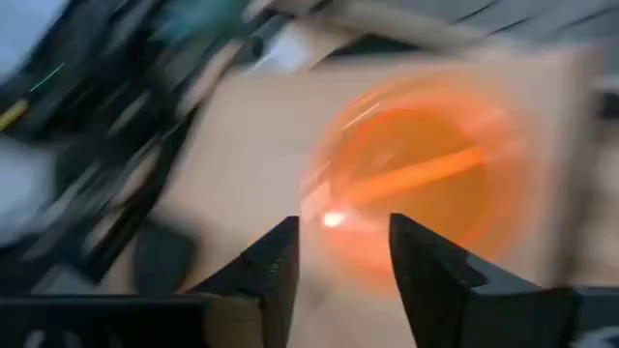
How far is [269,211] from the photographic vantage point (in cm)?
29.5

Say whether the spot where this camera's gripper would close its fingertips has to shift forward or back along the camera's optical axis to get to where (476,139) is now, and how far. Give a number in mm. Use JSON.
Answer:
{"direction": "forward", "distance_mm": 102}

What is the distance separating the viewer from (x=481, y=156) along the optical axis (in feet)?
0.677

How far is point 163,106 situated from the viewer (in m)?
0.477

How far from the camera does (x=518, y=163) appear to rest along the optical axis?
0.201m

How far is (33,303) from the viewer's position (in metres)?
0.035

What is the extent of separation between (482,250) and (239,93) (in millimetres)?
323

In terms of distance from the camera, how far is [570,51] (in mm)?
210

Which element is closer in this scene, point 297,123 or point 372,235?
point 372,235

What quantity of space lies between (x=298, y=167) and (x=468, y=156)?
146 millimetres

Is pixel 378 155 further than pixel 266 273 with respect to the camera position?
Yes

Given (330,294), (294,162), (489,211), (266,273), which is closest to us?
(266,273)

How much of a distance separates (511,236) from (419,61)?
0.153m

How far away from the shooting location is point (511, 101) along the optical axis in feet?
0.698

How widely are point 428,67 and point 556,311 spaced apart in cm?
24.2

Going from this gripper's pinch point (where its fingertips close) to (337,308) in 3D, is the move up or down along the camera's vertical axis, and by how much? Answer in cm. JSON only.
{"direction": "down", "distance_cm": 14.4}

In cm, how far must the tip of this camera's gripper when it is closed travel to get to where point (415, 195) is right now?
12.7

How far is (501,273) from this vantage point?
0.066 meters

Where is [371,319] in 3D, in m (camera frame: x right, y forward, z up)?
(0.062, 0.350, -0.163)

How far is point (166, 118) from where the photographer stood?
1.558 ft

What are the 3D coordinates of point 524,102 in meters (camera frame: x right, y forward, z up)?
(0.141, 0.210, 0.048)

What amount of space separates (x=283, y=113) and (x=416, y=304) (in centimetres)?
27.9

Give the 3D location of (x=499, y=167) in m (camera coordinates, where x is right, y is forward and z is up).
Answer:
(0.118, 0.201, 0.004)

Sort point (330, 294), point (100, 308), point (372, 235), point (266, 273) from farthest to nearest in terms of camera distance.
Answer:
1. point (330, 294)
2. point (372, 235)
3. point (266, 273)
4. point (100, 308)

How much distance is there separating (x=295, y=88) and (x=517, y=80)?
0.207m

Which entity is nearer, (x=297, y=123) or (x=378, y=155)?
(x=378, y=155)

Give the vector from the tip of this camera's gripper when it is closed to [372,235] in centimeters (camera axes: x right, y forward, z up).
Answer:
(3.1, 11.9, -2.6)
